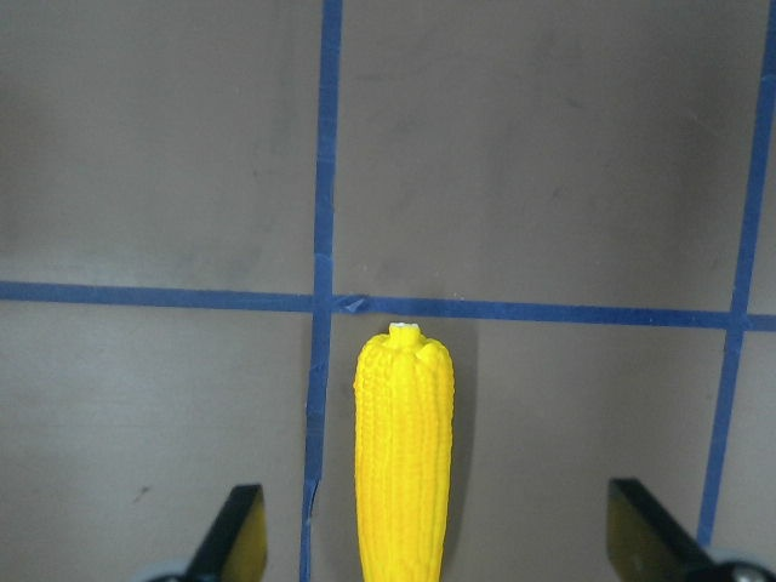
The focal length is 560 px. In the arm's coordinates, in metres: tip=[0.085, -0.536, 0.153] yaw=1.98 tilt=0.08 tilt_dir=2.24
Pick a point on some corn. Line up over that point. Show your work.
Corn: at (403, 384)
Where the gripper would land: (401, 397)
Gap right in the image: about 0.001 m
Gap up in the image: about 0.006 m
Image right, in the arm's axes = (cos(yaw), sin(yaw)) = (cos(1.98), sin(1.98)) = (-0.398, 0.917)
Image up, in the arm's axes = (-sin(yaw), cos(yaw)) = (-0.917, -0.398)
Move = gap right * image right + gap up * image up = 0.001 * (-0.398, 0.917) + 0.006 * (-0.917, -0.398) = (-0.006, -0.001) m
Goal = tip + move = (0.085, -0.536) + (-0.006, -0.001) = (0.079, -0.537) m
Distance to move = sqrt((-0.006)^2 + (-0.001)^2) = 0.006 m
Lined up before the move (within 0.02 m)? 0.006 < 0.02, so yes
